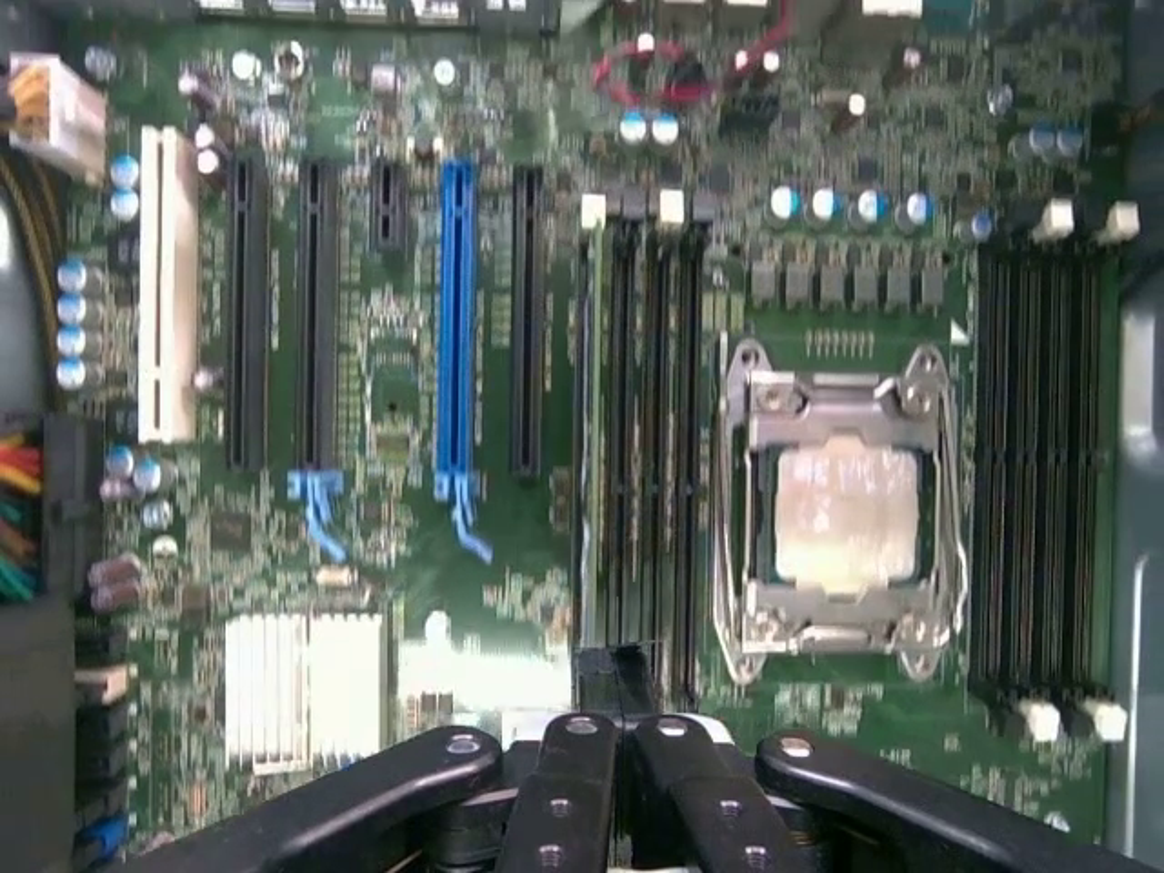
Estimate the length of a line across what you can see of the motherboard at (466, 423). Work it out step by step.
Real size ≈ 30.8 cm
Edges: (103, 426), (1114, 418)
Size in pixels = √((1114 − 103)² + (426 − 418)²) = 1011 px
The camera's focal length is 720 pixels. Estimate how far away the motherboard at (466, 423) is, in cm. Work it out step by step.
Depth = focal length × real size ÷ size in pixels = 720 × 30.8 ÷ 1011 = 21.9 cm
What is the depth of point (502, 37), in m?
0.214
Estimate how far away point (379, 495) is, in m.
0.214
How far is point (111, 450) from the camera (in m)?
0.205
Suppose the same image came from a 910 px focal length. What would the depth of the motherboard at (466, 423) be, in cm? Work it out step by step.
Depth = focal length × real size ÷ size in pixels = 910 × 30.8 ÷ 1011 = 27.7 cm
